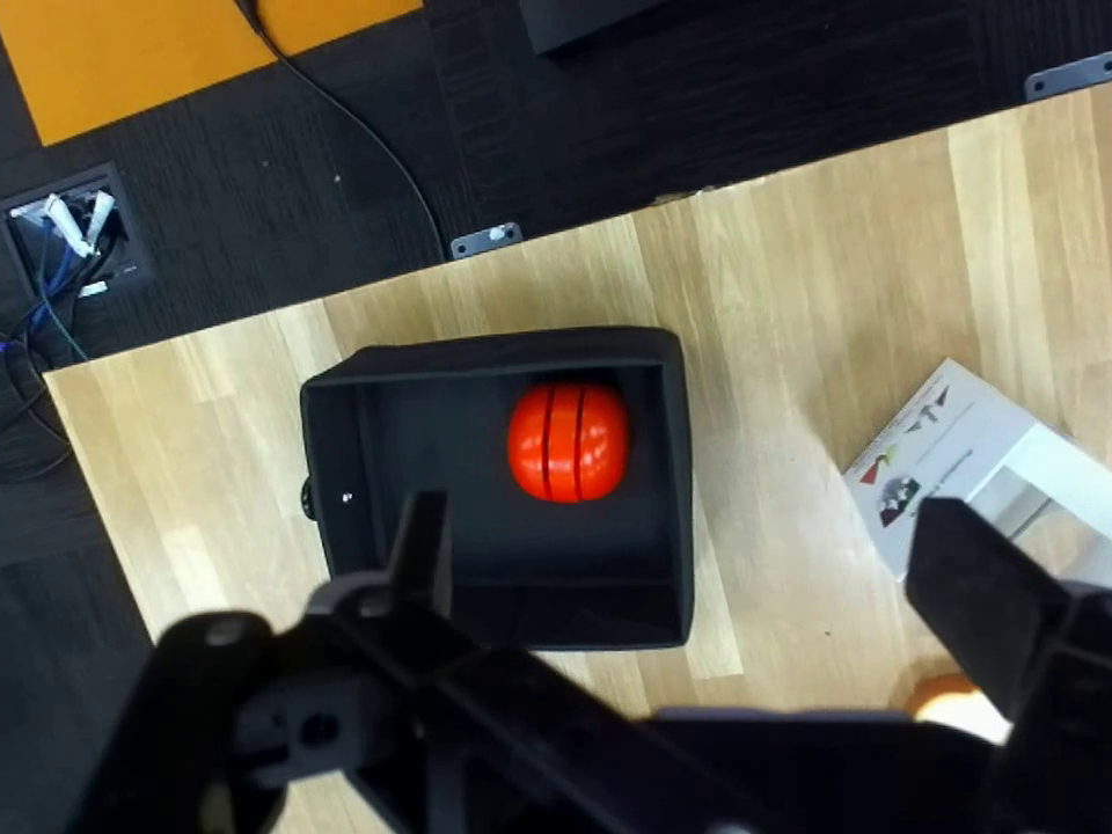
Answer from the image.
1. How much is the width of the tomato? Use mm. No need to be exact.
53 mm
2. The black box at pixel (497,531) is how far from the tomato at pixel (568,444)? Use mm. No need to be exact.
94 mm
3. What's the distance to the black box from the camera position? Use mm. No need to be exact.
441 mm
